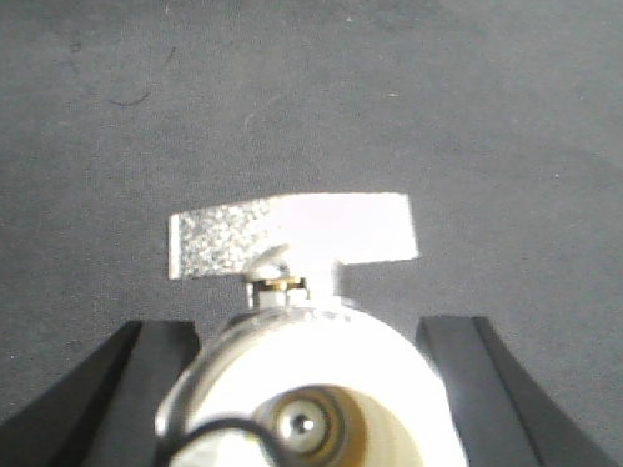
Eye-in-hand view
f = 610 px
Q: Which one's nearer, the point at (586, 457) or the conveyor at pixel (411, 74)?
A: point at (586, 457)
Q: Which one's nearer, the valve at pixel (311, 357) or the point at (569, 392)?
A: valve at pixel (311, 357)
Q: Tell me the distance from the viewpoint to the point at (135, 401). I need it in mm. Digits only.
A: 99
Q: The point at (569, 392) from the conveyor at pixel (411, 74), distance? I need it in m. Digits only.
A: 0.342
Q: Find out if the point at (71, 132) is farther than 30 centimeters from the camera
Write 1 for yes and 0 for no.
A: 1
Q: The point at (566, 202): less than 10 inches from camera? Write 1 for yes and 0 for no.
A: 0
